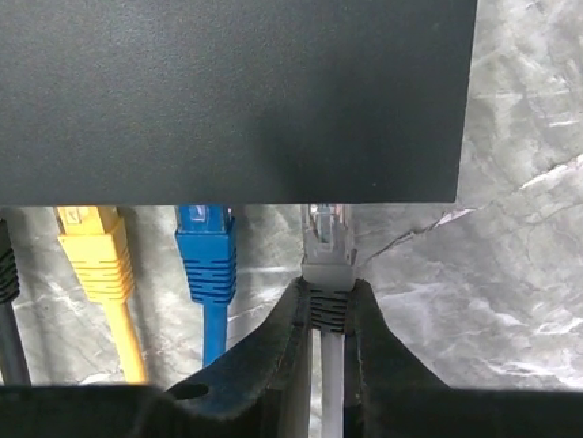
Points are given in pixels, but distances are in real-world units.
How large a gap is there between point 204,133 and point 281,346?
44 millimetres

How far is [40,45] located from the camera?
0.10 m

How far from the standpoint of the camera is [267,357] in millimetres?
90

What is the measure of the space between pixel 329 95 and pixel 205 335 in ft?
0.26

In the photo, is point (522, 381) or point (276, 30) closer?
point (276, 30)

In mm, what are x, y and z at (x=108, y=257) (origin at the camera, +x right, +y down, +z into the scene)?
(-46, 10, 139)

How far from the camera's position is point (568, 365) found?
0.17m

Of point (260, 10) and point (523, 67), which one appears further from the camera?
point (523, 67)

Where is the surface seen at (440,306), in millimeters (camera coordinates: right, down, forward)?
(45, 26, 157)

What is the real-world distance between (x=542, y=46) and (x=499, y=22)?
1.2cm

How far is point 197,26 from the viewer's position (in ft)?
0.33

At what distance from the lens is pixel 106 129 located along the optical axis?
0.11m

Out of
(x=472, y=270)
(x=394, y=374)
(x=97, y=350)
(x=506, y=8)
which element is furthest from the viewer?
(x=97, y=350)

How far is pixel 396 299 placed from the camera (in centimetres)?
15.6

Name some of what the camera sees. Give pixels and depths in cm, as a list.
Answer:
- grey plug (328, 236): 12.6 cm

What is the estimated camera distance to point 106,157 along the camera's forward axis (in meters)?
0.11

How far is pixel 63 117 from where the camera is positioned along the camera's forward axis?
11.0cm

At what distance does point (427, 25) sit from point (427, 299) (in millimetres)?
86
